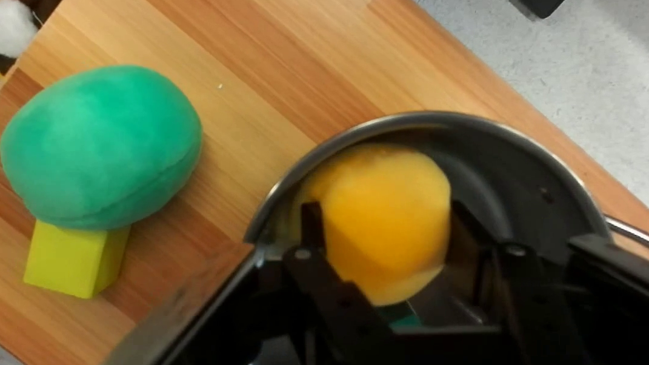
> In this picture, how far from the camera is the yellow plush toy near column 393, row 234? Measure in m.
0.155 metres
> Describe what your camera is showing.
A dark gripper is over a metal pot with a rounded yellow-orange object in it, while a soft green object and a yellow block are beside it on a wooden surface.
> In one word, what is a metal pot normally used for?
Cooking
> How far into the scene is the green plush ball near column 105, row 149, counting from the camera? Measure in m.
0.148 metres
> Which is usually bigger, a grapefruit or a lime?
A grapefruit is usually bigger than a lime.
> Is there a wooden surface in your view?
Yes, there is a wooden surface with a striped grain.
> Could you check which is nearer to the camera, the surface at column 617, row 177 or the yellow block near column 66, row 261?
the yellow block near column 66, row 261
